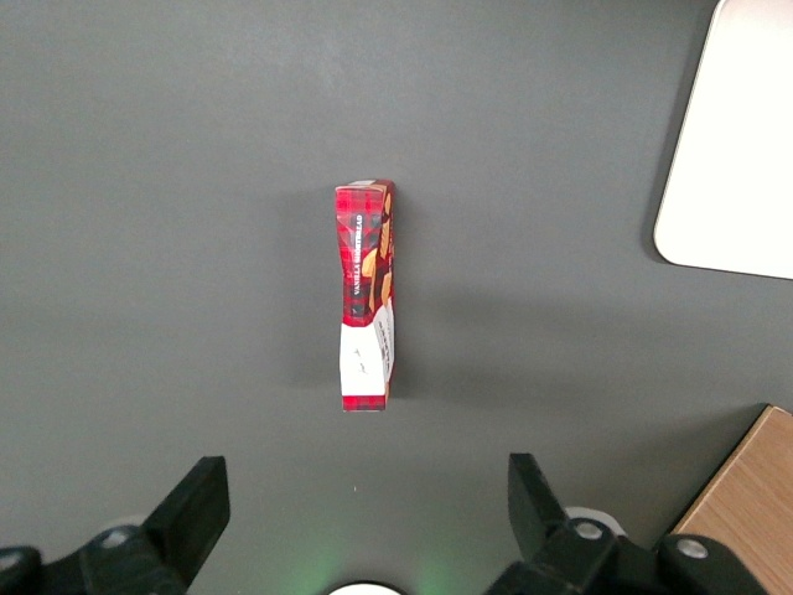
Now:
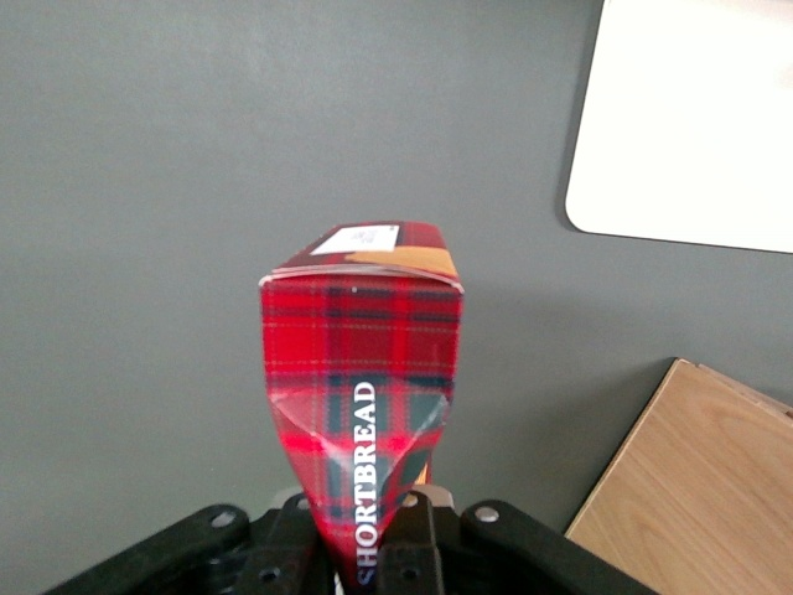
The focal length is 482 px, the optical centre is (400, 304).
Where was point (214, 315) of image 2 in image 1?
[272, 335]
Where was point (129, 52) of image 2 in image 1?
[201, 65]
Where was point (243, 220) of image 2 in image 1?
[307, 238]
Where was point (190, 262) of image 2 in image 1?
[250, 280]
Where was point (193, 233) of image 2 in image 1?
[255, 251]
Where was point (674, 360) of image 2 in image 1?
[766, 406]
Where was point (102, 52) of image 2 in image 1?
[175, 65]
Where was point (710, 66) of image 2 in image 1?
out of view
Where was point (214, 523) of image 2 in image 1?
on the gripper
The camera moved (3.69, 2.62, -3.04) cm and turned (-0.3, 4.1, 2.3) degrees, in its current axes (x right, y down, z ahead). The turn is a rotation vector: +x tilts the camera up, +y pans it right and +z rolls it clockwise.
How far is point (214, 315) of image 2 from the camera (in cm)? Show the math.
Match in image 1: (272, 335)
Lens distortion: small
Without the rotation = (272, 335) rotated by (0.3, -4.1, -2.3) degrees = (236, 339)
Parallax in y = 339 - 315 = 24 px
Pixels from centre = 339 - 304 = 35 px
Depth = (focal length * move down - pixels from centre * move ahead) / parallax = (482 * 2.62 - 35 * (-3.04)) / 24 = (1262.84 - (-106.4)) / 24 = 1369.24 / 24 = 57.1 cm
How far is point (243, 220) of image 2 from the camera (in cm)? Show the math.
Match in image 1: (307, 238)
Lens distortion: small
Without the rotation = (307, 238) rotated by (0.3, -4.1, -2.3) degrees = (268, 239)
Parallax in x = 268 - 243 = 25 px
Pixels from centre = 268 - 400 = -132 px
Depth = (focal length * move right - pixels from centre * move ahead) / parallax = (482 * 3.69 - (-132) * (-3.04)) / 25 = (1778.58 - 401.28) / 25 = 1377.3 / 25 = 55.1 cm
